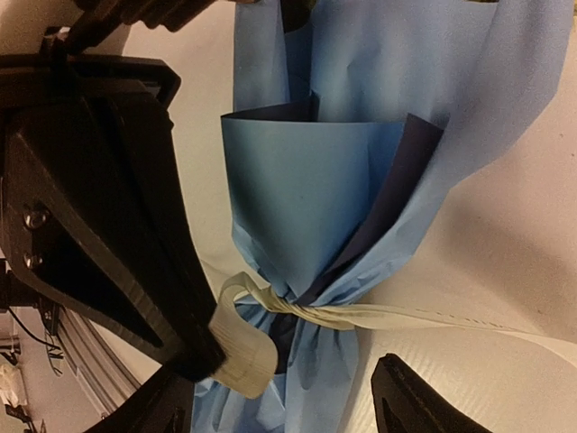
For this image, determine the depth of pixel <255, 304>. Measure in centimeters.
15.3
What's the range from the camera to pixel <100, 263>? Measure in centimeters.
6.5
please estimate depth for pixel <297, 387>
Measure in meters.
0.134
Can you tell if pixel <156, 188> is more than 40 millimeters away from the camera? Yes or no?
Yes
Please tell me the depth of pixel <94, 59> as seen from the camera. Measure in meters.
0.080
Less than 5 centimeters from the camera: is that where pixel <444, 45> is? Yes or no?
No
